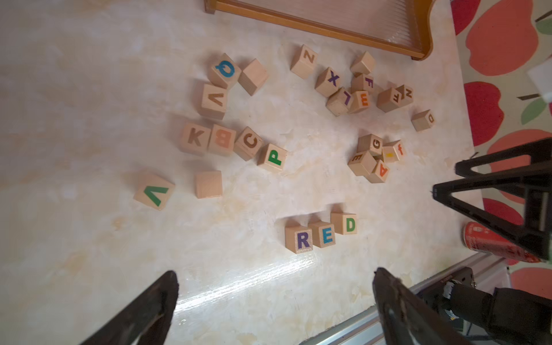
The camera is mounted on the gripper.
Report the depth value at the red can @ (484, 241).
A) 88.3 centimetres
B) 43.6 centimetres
B
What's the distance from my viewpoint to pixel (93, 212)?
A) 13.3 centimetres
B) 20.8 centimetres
B
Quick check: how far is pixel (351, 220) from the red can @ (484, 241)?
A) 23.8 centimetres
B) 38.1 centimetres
B
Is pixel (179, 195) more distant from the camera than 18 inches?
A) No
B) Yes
A
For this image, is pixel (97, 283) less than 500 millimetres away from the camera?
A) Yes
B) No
A
